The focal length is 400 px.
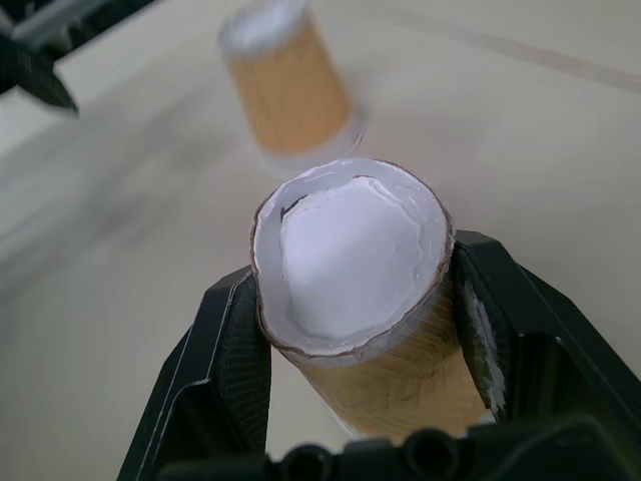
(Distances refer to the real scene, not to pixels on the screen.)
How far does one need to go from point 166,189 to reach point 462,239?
0.742ft

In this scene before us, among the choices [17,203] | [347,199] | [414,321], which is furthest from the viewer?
[17,203]

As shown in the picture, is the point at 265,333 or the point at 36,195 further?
the point at 36,195

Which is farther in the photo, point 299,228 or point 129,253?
point 129,253

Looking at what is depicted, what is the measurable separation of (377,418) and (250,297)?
41 mm

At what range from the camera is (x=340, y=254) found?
85mm

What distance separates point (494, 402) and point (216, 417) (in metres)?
0.048

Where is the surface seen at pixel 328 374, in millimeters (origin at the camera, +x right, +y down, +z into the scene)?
(3, 27, 80)

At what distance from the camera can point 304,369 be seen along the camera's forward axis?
0.267 ft

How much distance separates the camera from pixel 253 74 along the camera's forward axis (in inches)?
8.46

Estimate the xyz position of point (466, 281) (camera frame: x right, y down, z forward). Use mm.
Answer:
(30, 8, 79)

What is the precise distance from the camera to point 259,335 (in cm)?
8.9

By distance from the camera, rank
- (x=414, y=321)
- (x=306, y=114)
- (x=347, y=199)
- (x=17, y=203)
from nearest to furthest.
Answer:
(x=414, y=321) < (x=347, y=199) < (x=306, y=114) < (x=17, y=203)

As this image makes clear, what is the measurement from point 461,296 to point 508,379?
0.070ft

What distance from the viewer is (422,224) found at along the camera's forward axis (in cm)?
8.5

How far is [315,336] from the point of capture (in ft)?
0.254

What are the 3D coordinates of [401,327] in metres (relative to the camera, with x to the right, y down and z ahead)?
(0.016, 0.016, 0.074)

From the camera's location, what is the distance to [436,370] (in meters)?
0.085

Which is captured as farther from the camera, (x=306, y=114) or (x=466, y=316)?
(x=306, y=114)

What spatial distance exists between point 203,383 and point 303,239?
41 mm

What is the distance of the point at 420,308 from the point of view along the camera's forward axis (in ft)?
0.243

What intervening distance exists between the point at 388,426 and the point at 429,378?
0.78 inches

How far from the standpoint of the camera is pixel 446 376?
0.088 m
